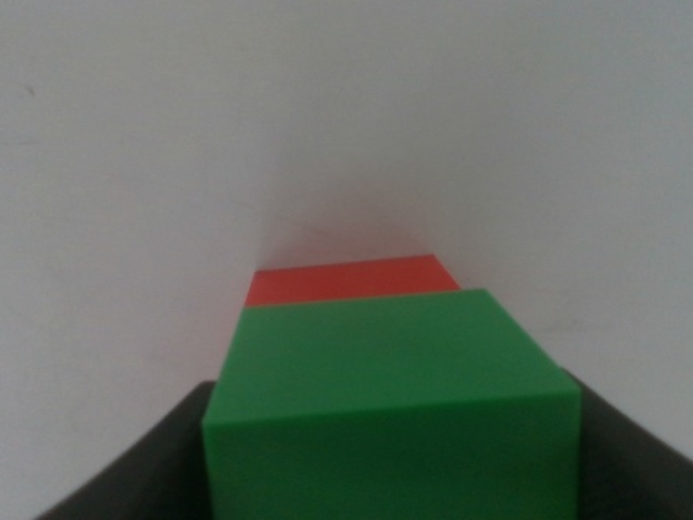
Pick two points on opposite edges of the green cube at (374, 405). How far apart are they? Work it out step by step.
Actual span ≈ 5.4 cm
Opposite edges: (209, 405), (578, 405)
Span in pixels = 578 − 209 = 369 px
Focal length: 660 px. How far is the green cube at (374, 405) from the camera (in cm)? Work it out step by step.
Distance from the camera = focal length × actual span ÷ span in pixels = 660 × 5.4 ÷ 369 = 9.7 cm
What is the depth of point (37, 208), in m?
0.172
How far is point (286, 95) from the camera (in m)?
0.171
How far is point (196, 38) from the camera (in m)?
0.167
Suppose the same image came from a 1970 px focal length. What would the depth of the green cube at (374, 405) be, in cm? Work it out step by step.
Distance from the camera = focal length × actual span ÷ span in pixels = 1970 × 5.4 ÷ 369 = 28.8 cm
